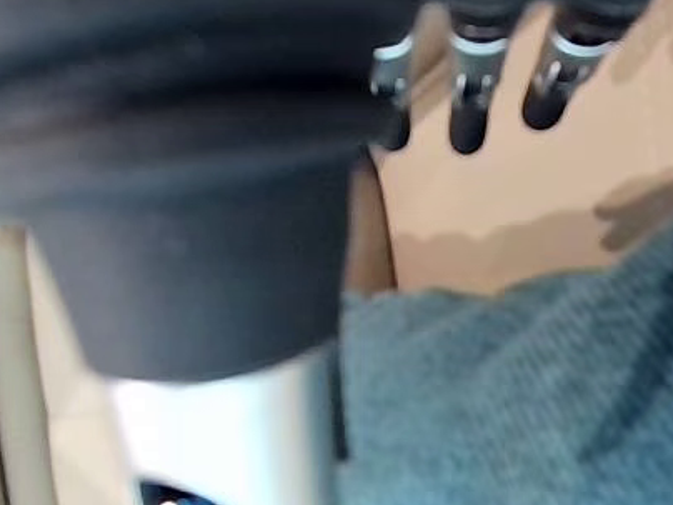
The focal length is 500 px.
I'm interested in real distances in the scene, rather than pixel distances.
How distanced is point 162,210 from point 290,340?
0.023 m

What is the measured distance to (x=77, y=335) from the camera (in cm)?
7.5

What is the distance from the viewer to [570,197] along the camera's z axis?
29.1 centimetres

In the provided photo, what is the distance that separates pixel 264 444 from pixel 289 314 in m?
0.019

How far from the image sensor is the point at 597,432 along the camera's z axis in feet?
0.320

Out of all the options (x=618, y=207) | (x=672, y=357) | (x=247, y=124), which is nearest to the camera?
(x=247, y=124)

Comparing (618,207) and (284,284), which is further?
(618,207)

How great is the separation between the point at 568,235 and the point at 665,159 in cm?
7.9

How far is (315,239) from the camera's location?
0.223ft

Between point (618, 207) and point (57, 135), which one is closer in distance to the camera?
point (57, 135)

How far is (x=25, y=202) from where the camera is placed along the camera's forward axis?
0.210ft

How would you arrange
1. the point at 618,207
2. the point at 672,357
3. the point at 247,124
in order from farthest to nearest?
the point at 618,207 > the point at 672,357 > the point at 247,124

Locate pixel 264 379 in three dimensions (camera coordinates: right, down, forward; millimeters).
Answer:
(-10, 17, 67)

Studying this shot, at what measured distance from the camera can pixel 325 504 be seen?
8.5 centimetres

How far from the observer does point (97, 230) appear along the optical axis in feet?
0.221

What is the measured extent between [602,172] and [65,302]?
0.269 metres

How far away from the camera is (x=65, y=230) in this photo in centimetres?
6.8

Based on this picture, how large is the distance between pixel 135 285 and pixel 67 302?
1.1 cm

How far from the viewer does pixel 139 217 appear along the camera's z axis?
0.221 ft

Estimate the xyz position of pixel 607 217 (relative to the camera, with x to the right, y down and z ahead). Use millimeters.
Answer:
(149, -20, 264)

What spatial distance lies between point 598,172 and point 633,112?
0.123 feet

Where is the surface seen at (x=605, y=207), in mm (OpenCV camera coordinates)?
(148, -25, 265)

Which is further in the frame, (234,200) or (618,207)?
(618,207)
